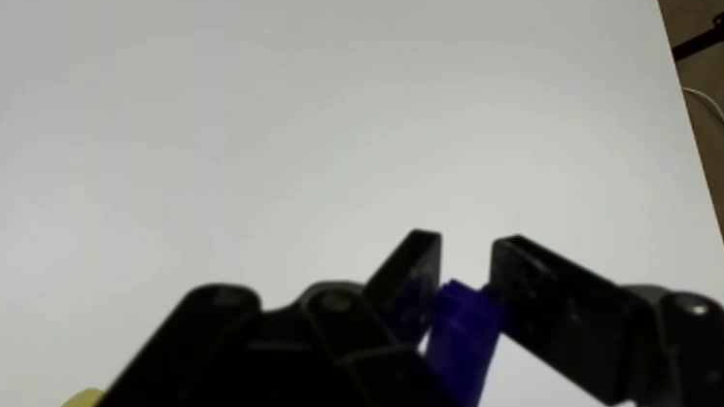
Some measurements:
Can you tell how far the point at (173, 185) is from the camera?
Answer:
356 millimeters
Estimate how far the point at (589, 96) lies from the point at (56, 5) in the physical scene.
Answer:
402 millimeters
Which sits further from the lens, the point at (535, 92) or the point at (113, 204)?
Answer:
The point at (535, 92)
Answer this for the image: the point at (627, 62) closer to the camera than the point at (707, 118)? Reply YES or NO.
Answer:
YES
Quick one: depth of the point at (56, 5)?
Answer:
345 millimeters
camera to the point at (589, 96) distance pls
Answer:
572 millimeters
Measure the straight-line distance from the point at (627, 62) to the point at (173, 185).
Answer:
428 millimeters
